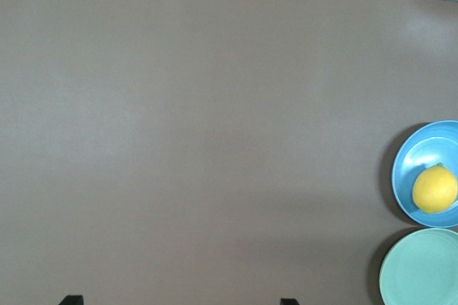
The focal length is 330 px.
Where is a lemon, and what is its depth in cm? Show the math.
Pixel: (435, 187)
Edge pixels: (418, 206), (451, 173)
Apparent size = sqrt((451 - 418)^2 + (206 - 173)^2) = 47 px
Actual size ≈ 7.6 cm
Distance = focal length * actual size / apparent size = 330 * 7.6 / 47 = 53.4 cm
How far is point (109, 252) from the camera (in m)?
0.617
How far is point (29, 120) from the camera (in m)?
0.590
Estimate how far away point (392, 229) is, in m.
0.637
